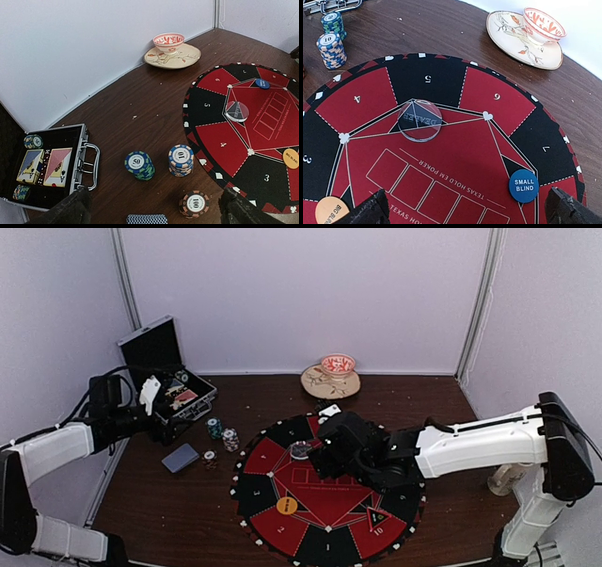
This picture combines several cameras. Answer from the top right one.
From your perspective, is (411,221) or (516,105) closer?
(411,221)

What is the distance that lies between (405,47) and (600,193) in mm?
455

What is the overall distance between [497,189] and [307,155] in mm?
259

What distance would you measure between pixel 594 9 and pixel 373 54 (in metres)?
0.509

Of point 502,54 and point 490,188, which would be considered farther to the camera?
point 502,54

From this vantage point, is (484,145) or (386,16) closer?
(484,145)

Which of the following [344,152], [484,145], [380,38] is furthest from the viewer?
[380,38]

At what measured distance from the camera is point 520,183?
23.3cm

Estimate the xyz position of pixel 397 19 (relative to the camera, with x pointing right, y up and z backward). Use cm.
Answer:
(-12.1, 19.8, -36.0)

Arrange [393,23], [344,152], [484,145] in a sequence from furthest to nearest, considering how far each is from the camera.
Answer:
[393,23] → [484,145] → [344,152]

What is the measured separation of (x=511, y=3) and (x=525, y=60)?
0.641 ft

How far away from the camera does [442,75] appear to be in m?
0.303

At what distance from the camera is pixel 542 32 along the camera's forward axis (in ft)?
1.098

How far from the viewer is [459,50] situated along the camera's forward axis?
13.51 inches

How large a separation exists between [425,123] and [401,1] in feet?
1.110

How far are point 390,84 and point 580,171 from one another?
34.8 centimetres

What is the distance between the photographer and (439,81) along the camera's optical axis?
294 millimetres

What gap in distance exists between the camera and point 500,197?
223 mm

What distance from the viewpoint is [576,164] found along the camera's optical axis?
0.266 m

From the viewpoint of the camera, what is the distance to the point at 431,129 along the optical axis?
0.812 feet

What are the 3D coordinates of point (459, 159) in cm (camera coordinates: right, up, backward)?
(0.9, -6.3, -24.0)

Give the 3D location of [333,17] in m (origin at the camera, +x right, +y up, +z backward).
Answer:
(-0.224, 0.170, -0.267)

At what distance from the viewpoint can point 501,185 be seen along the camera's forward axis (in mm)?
232
